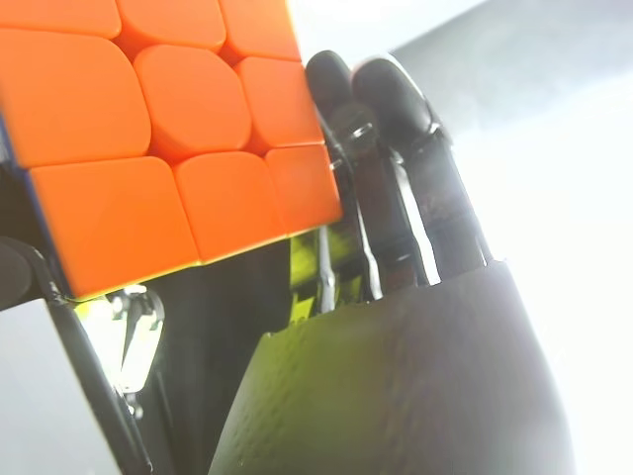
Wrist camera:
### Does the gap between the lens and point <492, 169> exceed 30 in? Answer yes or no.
No

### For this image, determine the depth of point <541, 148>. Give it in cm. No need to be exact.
33 cm

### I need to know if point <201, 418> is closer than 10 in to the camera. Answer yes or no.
No

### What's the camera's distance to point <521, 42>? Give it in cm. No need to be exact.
32 cm

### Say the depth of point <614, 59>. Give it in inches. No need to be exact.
11 in

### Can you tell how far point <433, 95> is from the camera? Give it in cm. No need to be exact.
38 cm

